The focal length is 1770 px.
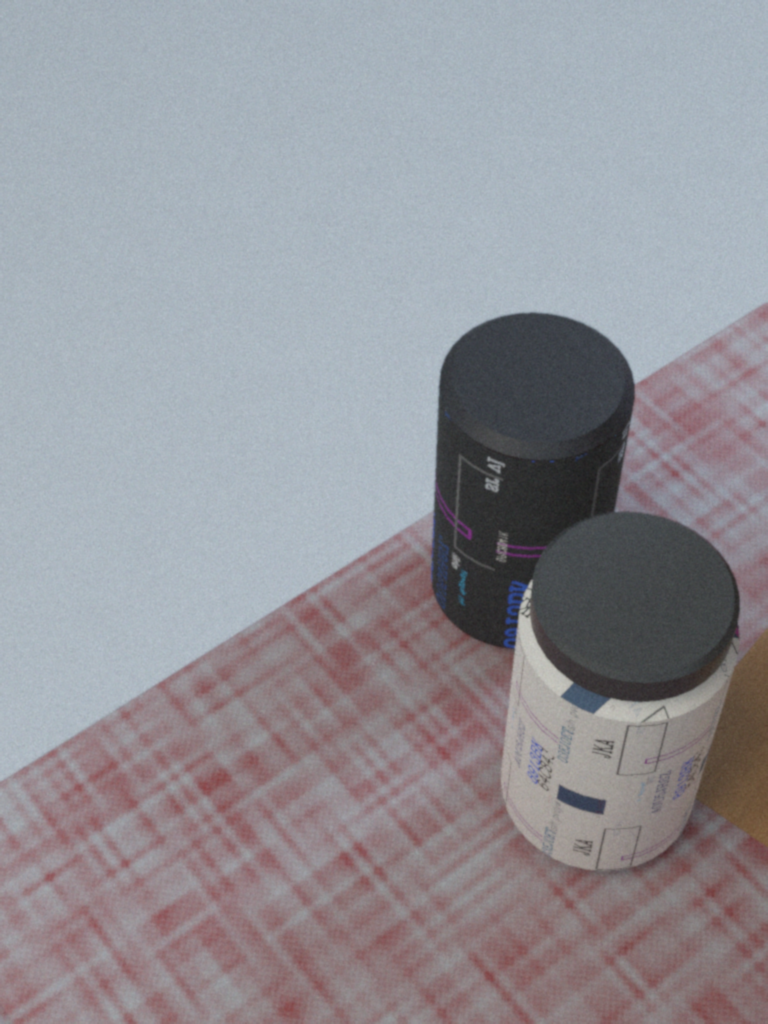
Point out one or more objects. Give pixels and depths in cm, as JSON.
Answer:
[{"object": "can", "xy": [521, 458], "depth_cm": 57.7}]

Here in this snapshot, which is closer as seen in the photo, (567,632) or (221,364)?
(567,632)

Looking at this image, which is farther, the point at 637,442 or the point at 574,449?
the point at 637,442

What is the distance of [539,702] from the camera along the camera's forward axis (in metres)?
0.55

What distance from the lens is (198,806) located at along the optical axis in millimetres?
631

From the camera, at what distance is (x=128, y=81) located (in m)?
2.32

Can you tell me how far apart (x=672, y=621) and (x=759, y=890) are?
5.40 inches

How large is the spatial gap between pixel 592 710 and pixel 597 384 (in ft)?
0.39

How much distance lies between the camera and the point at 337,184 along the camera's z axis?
2.21 m

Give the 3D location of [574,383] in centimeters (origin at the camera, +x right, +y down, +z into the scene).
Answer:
(6.4, -4.3, 59.1)

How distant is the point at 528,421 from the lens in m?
0.58

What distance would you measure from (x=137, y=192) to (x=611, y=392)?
5.542 feet

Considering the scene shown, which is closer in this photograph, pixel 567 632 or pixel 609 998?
pixel 567 632

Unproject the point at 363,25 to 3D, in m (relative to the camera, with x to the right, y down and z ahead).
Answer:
(-0.028, -0.658, 2.394)

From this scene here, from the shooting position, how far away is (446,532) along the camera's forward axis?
636 mm

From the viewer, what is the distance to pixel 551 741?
1.828 feet

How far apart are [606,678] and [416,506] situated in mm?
1383

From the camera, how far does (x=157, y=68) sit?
2338 mm
